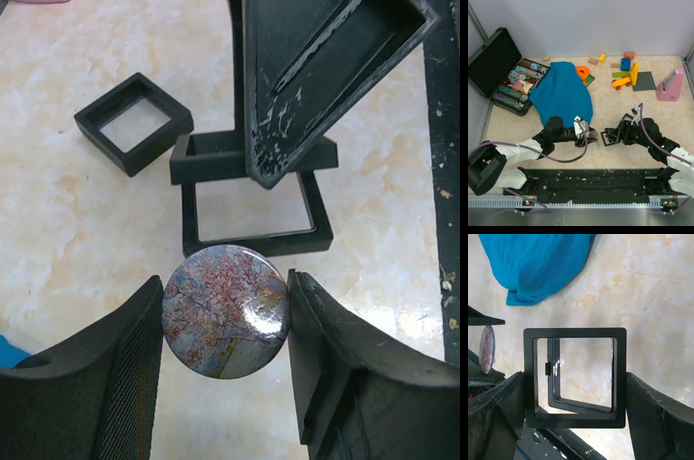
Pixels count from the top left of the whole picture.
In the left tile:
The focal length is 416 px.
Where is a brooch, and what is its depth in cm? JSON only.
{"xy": [226, 311], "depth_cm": 13.3}
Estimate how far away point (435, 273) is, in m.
0.266
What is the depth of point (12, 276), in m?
0.290
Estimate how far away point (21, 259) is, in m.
0.297
